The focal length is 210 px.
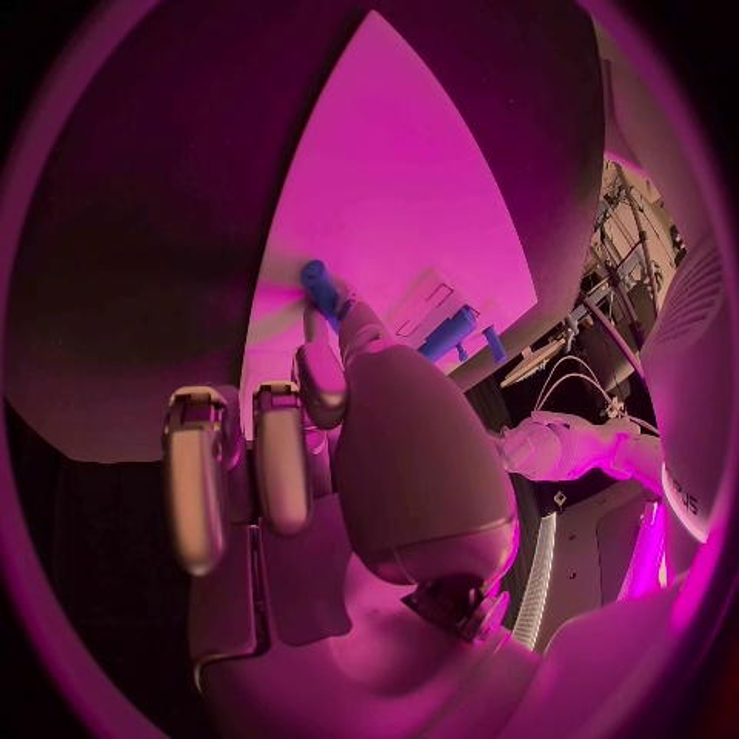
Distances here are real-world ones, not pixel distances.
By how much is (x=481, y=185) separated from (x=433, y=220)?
3.7cm

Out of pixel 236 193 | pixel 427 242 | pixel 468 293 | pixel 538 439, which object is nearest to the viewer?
pixel 236 193

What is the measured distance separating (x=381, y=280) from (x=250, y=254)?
0.08m

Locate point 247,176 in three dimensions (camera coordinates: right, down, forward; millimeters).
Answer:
(-47, -63, 63)

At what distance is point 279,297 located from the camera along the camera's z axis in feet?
0.38

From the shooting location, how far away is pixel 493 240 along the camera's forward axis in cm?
13.6

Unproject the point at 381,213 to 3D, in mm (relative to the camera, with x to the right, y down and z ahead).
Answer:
(9, -64, 96)

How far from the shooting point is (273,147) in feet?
0.19

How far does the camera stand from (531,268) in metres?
0.19

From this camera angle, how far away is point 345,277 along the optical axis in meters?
0.12

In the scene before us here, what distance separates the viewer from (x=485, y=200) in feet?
0.34

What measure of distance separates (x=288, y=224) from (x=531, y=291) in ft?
1.06

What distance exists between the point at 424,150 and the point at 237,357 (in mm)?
163

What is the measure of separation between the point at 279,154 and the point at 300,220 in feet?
0.09

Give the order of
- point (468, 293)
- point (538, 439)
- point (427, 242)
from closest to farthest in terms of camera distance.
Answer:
point (427, 242) < point (468, 293) < point (538, 439)

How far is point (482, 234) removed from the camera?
12.7cm

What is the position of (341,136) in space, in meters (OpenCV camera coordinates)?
(-0.009, -0.073, 0.062)

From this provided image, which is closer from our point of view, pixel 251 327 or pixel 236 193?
pixel 236 193

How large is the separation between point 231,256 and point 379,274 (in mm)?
89

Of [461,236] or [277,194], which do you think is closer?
[277,194]

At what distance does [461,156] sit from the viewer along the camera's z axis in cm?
7.9

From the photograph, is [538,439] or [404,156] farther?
[538,439]

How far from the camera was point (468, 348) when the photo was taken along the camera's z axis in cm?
30.7
